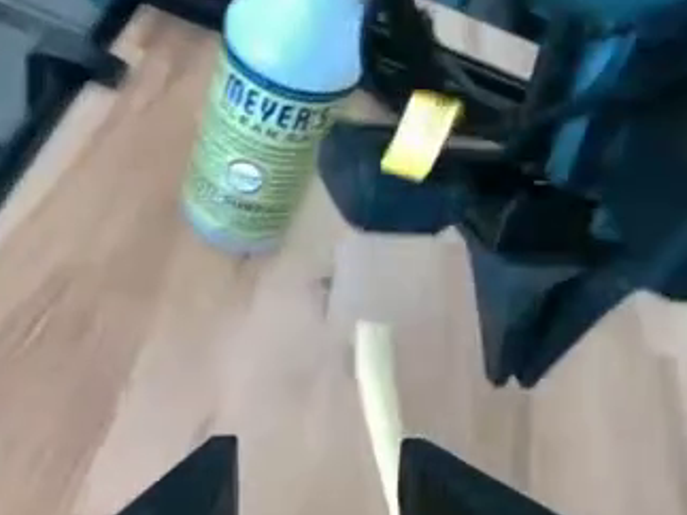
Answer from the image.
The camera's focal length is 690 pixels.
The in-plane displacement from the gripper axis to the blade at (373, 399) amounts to 0.048 meters right and 0.094 meters down.
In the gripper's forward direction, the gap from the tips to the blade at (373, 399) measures 0.228 meters.
